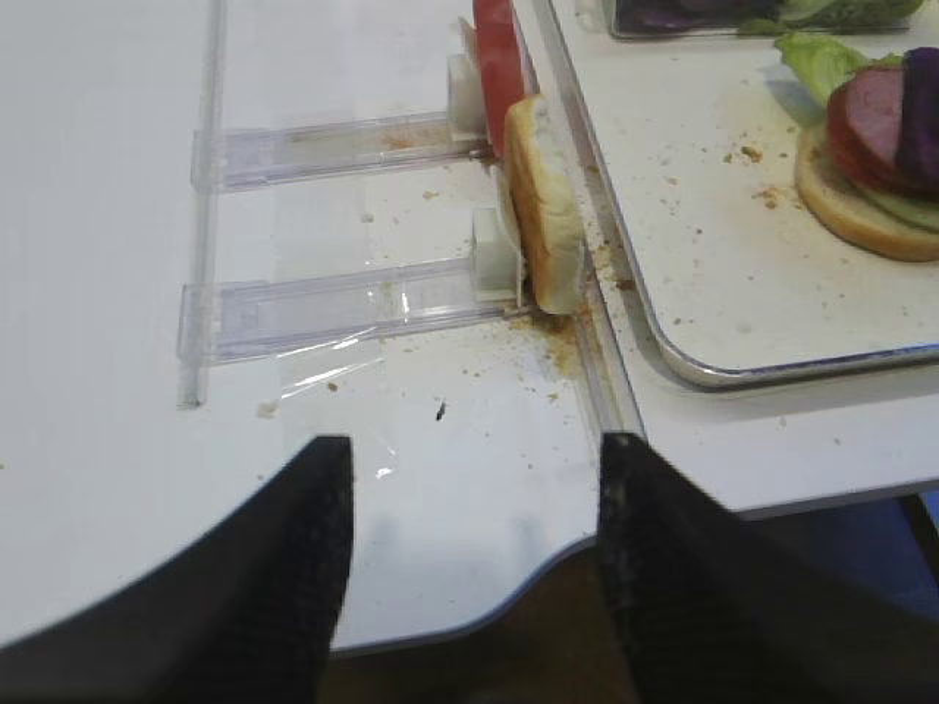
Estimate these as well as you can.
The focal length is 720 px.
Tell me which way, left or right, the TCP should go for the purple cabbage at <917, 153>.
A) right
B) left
A)
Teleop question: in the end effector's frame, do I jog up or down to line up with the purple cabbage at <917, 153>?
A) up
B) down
A)
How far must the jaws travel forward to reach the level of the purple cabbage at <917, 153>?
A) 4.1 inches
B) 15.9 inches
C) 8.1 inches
C)
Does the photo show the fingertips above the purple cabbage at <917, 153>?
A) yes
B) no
B)
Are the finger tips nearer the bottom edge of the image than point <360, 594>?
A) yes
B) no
B)
